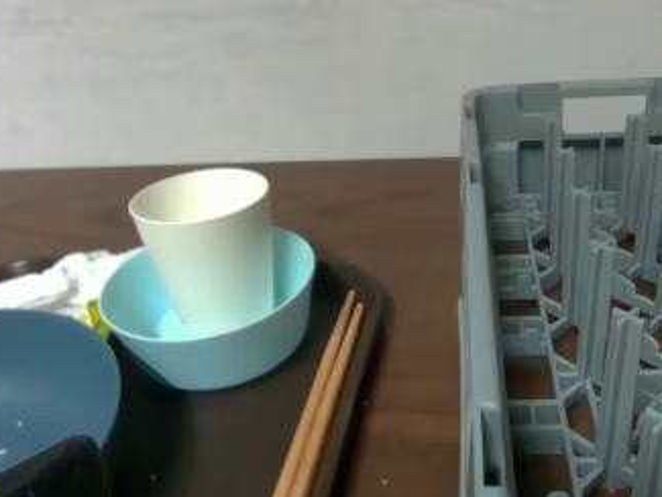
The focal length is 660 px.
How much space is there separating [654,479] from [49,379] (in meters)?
0.30

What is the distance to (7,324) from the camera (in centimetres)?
37.6

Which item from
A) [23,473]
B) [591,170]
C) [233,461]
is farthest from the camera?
[591,170]

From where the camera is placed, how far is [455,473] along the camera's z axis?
0.978ft

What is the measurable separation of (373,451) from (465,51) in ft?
1.23

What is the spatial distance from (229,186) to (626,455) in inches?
10.19

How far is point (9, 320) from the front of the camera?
376 mm

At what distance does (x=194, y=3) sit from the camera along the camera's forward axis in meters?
0.59

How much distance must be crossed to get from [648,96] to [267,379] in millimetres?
325

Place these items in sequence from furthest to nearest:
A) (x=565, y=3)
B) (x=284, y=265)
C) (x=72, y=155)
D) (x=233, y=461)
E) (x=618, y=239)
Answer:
(x=72, y=155), (x=565, y=3), (x=618, y=239), (x=284, y=265), (x=233, y=461)

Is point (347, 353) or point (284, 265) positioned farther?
point (284, 265)

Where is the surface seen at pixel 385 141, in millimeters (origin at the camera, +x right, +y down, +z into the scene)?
(53, -100, 619)

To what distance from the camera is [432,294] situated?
42.4 cm

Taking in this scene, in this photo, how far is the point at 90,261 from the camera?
44.5cm

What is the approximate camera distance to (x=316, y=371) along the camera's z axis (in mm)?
371

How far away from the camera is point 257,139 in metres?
0.65

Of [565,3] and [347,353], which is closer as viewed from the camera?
[347,353]

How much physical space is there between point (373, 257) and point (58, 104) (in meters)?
0.38

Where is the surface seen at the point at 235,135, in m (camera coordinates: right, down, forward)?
(-0.088, -0.108, 0.647)

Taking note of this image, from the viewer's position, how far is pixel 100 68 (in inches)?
25.20

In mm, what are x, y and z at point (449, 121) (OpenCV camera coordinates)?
(109, -116, 596)

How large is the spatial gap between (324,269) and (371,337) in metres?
0.09

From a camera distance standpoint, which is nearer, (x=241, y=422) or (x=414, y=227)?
(x=241, y=422)
